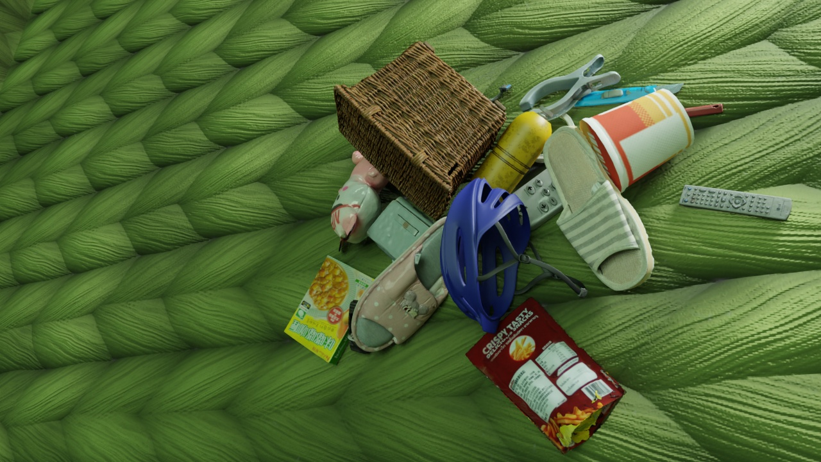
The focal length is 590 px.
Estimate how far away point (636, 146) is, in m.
0.812
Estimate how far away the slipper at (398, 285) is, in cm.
96.8
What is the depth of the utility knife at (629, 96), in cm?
96.7
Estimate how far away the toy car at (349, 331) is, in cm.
101.4
